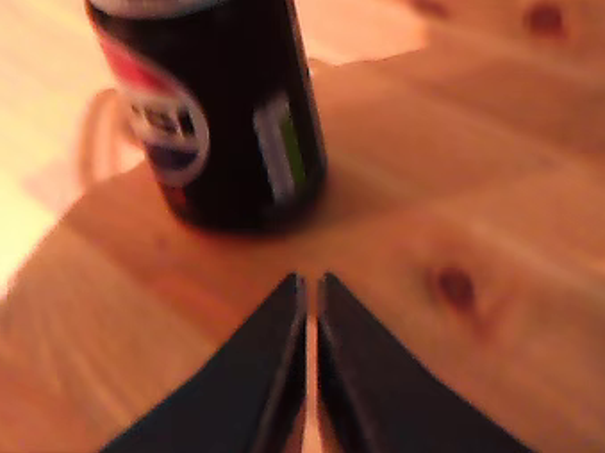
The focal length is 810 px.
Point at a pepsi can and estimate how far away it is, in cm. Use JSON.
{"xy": [200, 40], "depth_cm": 23.8}
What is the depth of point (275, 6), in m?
0.25
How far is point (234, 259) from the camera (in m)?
0.29
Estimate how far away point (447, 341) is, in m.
0.25
